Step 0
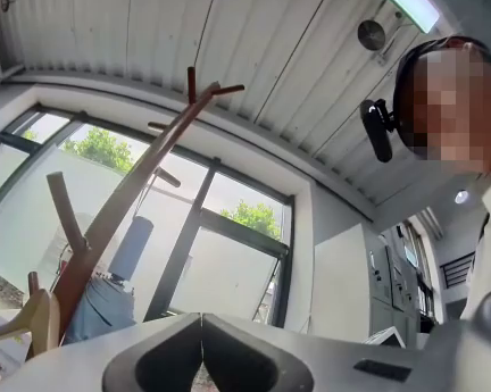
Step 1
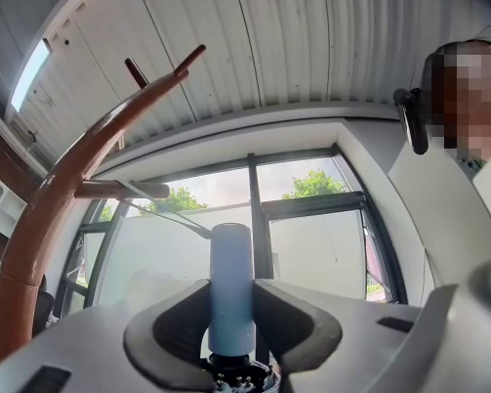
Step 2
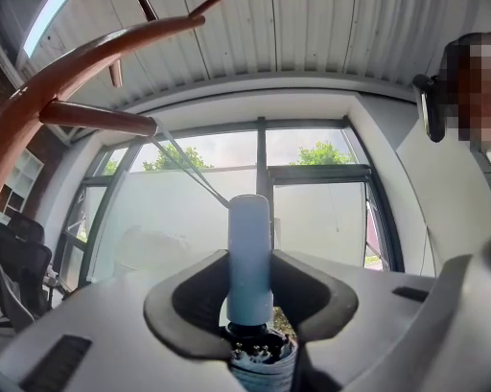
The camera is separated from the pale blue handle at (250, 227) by 10 cm.
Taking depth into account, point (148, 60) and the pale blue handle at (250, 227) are 200 cm apart.
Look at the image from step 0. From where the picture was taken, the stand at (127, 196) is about 19 cm away.
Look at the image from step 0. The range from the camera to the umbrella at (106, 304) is 11 cm.
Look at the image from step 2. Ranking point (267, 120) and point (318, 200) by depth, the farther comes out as point (267, 120).
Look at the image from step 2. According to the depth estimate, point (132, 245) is 40 cm from the camera.
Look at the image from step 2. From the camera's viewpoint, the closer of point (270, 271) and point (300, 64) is point (270, 271).
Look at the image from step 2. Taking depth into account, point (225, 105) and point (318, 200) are 125 cm apart.
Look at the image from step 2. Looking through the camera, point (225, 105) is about 127 cm away.
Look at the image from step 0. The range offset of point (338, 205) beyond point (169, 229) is 71 cm.
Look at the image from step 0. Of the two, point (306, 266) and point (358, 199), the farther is point (358, 199).
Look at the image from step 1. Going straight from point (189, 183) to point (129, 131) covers 107 cm.
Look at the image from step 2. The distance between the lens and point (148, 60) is 99 cm.
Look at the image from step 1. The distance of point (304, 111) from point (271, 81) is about 44 cm.
